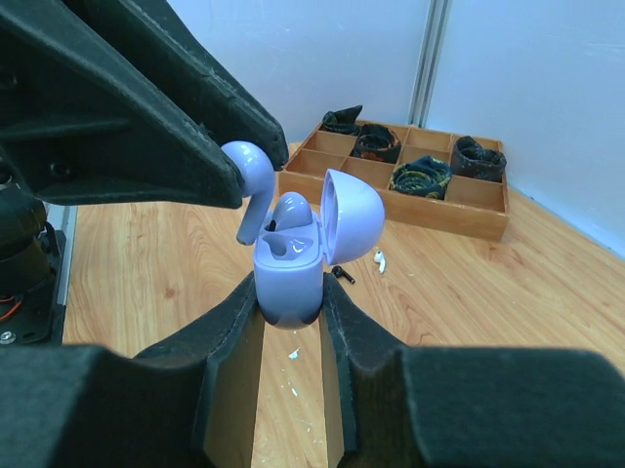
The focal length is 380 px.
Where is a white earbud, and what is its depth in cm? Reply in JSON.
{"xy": [255, 166], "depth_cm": 10.0}
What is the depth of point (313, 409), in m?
0.35
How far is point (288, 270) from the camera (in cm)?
10.2
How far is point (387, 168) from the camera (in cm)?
63.1
